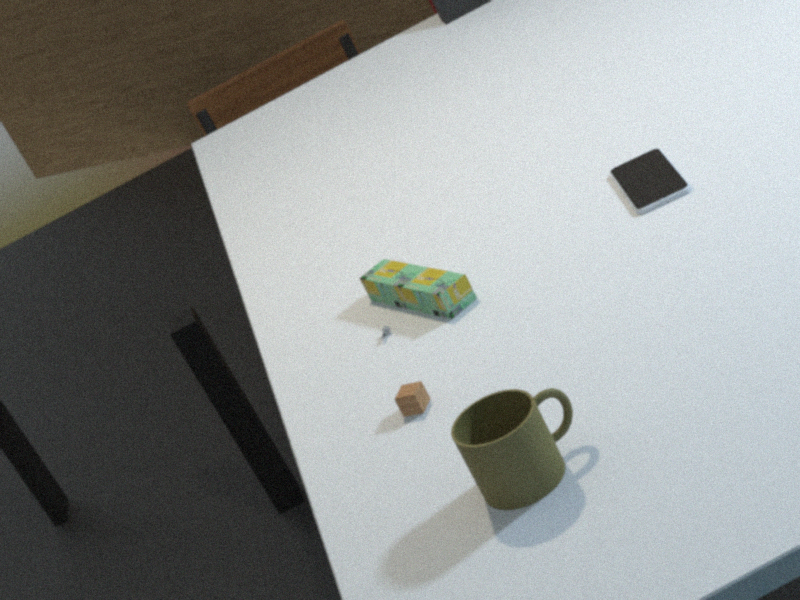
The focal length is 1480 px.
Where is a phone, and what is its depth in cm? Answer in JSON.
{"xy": [649, 181], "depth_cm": 194.9}
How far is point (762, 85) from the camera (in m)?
2.067
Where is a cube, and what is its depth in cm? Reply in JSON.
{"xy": [412, 399], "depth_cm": 171.0}
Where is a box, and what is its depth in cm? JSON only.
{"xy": [418, 288], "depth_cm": 190.9}
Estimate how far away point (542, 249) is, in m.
1.939
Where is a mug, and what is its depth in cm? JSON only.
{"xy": [514, 456], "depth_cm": 145.1}
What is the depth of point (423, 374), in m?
1.796
